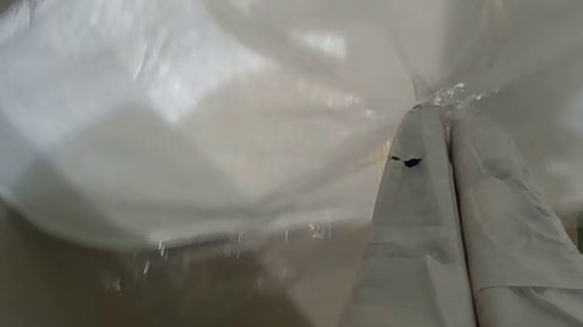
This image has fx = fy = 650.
(1) Work out how far the white slipper pack at pixel <270, 17> is from the camera's viewpoint. Measure in cm.
Solution: 19.8 centimetres.
(2) Find the distance between pixel <235, 319> and the camera. Measure in cm.
Solution: 29.4 centimetres.
(3) Tell me how far into the scene pixel <58, 230> sits, measured from the camera. Measure in cm.
Solution: 26.9 centimetres.
(4) How far from the camera would you say pixel <184, 291> is, in cm?
Solution: 29.2 centimetres.
(5) How far away does pixel <109, 304> sit from the point where this was shot, in cm?
Solution: 28.4 centimetres.
(6) How far is pixel <191, 317> from me, looking through this camera, in cm?
Solution: 29.7 centimetres.
